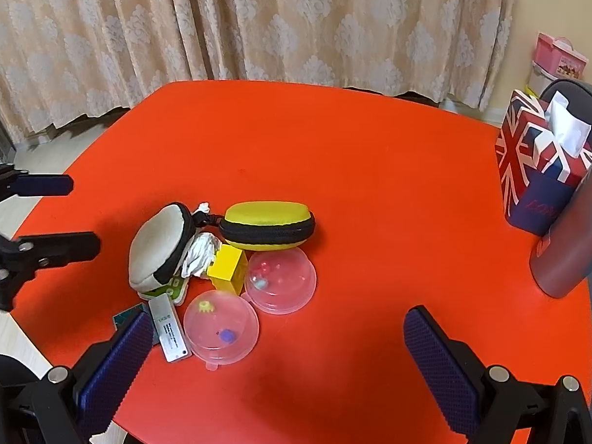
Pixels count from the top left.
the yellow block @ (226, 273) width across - 3 cm.
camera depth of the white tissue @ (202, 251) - 24 cm.
